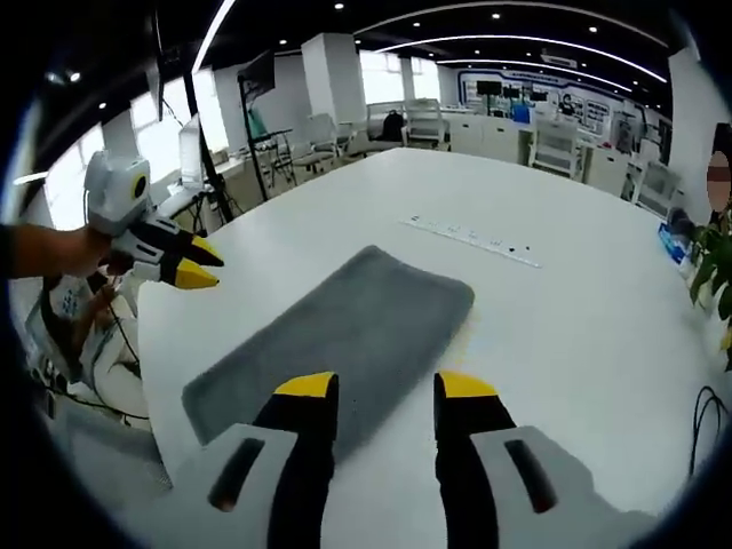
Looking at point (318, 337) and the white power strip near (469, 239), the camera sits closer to point (318, 337).
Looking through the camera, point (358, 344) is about two hundred sixty-nine millimetres away.
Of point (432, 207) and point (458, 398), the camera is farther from point (432, 207).
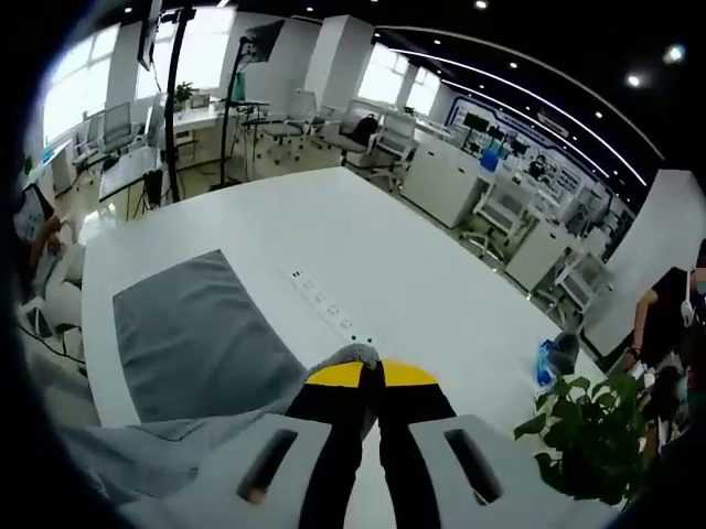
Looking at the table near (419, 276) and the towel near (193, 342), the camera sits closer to the towel.
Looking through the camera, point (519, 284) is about two thousand one hundred ninety-one millimetres away.
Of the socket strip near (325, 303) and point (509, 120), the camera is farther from point (509, 120).
